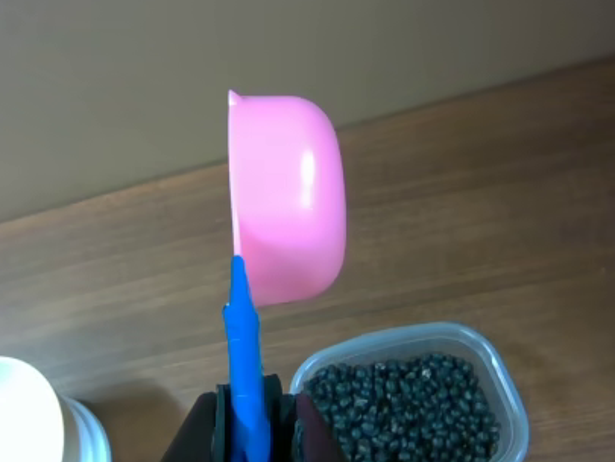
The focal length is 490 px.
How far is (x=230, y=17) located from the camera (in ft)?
1.508

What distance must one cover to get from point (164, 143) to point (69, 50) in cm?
15.0

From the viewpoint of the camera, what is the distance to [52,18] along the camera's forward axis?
416 mm

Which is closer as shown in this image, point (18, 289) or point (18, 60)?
point (18, 60)

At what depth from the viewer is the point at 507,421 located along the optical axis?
353mm

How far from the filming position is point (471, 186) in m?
0.544

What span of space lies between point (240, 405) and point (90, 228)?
55.7 centimetres

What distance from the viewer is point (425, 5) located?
0.503 meters

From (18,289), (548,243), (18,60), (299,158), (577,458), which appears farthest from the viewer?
(18,289)

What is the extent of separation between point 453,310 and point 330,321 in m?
0.114

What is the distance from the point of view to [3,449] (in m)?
0.403

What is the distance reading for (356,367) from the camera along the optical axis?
39.7 centimetres

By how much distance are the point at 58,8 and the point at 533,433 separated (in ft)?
1.750

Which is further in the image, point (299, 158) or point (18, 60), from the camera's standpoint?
point (18, 60)

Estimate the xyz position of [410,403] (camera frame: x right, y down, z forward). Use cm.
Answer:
(7.9, 13.3, 38.7)

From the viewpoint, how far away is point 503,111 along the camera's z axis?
1.948ft

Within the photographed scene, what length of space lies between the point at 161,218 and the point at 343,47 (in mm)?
278

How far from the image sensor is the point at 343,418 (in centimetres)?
36.7

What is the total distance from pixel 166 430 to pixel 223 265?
0.175 metres

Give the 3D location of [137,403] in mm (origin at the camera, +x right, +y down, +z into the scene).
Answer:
(-163, 165, 453)

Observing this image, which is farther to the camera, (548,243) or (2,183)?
(2,183)

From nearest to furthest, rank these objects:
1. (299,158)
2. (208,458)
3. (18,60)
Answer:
(208,458) → (299,158) → (18,60)

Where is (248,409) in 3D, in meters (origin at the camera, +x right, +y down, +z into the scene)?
(-0.010, 0.029, 0.080)
